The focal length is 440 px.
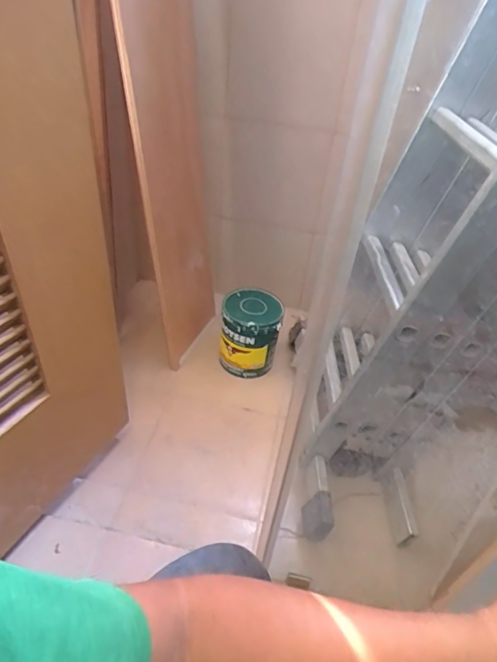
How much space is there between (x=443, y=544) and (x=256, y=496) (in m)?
0.41

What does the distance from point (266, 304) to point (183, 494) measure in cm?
56.0

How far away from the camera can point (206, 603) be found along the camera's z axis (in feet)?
1.08

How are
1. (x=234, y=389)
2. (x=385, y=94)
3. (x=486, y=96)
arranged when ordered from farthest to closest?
1. (x=234, y=389)
2. (x=486, y=96)
3. (x=385, y=94)

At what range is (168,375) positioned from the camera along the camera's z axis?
1354mm

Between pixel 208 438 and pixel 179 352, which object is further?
pixel 179 352

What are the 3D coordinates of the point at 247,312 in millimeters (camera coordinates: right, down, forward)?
(-3, -54, 1286)

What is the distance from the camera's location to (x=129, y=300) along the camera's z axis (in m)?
1.60

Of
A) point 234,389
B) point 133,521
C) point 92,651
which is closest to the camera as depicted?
point 92,651

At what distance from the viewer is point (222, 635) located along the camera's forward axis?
314 mm

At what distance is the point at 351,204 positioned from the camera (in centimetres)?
36.3

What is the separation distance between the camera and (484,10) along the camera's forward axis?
733mm

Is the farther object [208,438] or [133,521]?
[208,438]

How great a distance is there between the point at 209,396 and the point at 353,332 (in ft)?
1.52

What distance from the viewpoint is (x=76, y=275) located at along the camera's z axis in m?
0.76

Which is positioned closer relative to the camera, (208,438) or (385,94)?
(385,94)

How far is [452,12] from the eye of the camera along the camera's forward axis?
0.897 ft

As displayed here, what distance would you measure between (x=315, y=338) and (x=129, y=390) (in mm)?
950

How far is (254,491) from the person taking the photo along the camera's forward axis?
1047 millimetres

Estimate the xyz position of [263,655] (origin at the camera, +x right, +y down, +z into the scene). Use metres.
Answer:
(0.011, 0.229, 0.308)

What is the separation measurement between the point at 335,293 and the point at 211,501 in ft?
2.56

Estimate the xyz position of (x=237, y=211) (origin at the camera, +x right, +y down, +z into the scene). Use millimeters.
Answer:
(-42, -441, 1604)

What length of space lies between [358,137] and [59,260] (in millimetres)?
534
